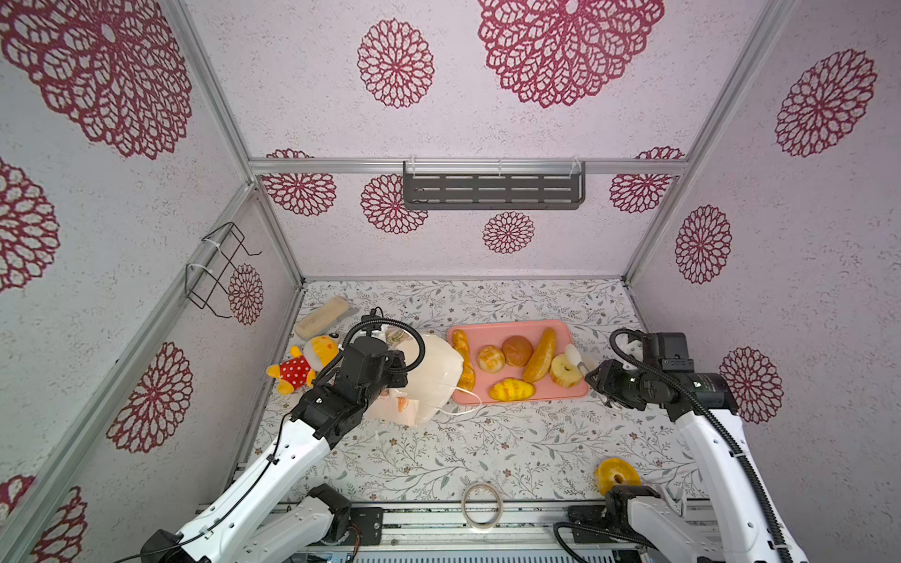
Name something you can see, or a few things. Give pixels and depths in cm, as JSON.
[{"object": "yellow fake croissant", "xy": [506, 389], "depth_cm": 92.9}, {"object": "small round glazed bun", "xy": [490, 359], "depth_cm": 98.2}, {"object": "round orange fake bun", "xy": [517, 351], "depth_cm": 99.0}, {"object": "pink plastic tray", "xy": [481, 336], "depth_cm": 108.7}]
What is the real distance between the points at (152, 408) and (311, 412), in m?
0.395
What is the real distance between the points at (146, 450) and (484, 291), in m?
0.945
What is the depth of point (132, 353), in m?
0.605
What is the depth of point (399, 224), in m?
1.119
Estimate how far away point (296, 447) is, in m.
0.474
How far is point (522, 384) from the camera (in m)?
0.946
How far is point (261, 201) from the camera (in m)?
1.003
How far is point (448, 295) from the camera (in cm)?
119.7
